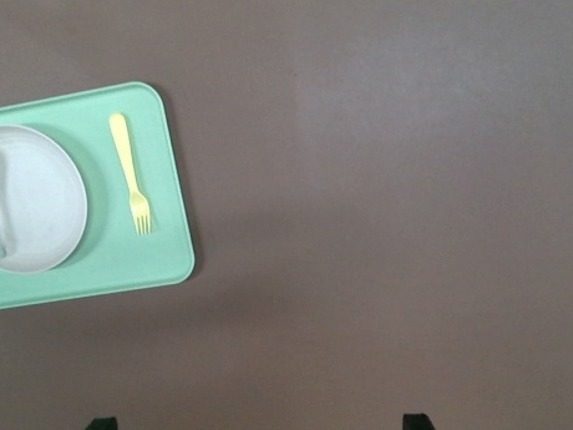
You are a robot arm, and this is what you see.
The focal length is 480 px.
Q1. Can you tell me whether the spot at pixel column 94, row 425 or the spot at pixel column 117, row 271 is closer to the camera? Answer in a sentence.
A1. Of the spot at pixel column 94, row 425 and the spot at pixel column 117, row 271, the lower depth value goes to the spot at pixel column 94, row 425.

Q2. i need the depth for the spot at pixel column 544, row 291
Answer in a sentence.
A2. In camera coordinates, the spot at pixel column 544, row 291 has a depth of 61.6 cm.

Q3. Let me check the distance from the spot at pixel column 201, row 251 to the spot at pixel column 41, row 20. Answer in a sentence.
A3. The Euclidean distance from the spot at pixel column 201, row 251 to the spot at pixel column 41, row 20 measures 35.5 cm.

Q4. Distance of the spot at pixel column 41, row 20 from the lens? Answer in a sentence.
A4. The distance between the camera and the spot at pixel column 41, row 20 comes out to 62.8 cm.

Q5. In the actual world, the spot at pixel column 74, row 69 is how far from the spot at pixel column 229, row 69? Answer in a sentence.
A5. The vector from the spot at pixel column 74, row 69 to the spot at pixel column 229, row 69 has a length of 20.3 cm.

